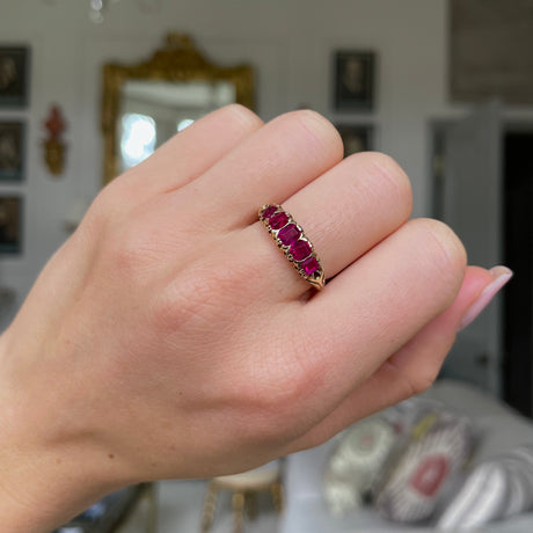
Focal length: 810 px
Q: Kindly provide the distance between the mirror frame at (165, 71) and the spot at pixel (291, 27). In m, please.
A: 0.68 m
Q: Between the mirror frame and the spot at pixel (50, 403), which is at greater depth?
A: The mirror frame
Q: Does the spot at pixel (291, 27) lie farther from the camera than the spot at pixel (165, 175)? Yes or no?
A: Yes
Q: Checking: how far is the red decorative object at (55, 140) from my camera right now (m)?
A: 4.10 m
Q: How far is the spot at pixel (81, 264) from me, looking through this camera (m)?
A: 1.32 m
